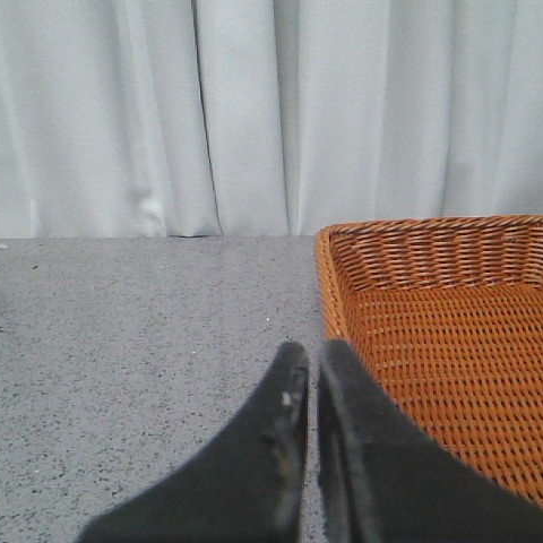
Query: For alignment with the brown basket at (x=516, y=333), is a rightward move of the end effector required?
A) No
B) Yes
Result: B)
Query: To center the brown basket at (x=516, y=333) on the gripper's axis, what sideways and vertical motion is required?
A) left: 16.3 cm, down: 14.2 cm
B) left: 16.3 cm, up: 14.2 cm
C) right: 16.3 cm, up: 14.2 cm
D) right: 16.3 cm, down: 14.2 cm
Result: D)
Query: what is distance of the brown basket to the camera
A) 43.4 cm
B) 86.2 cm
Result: A)
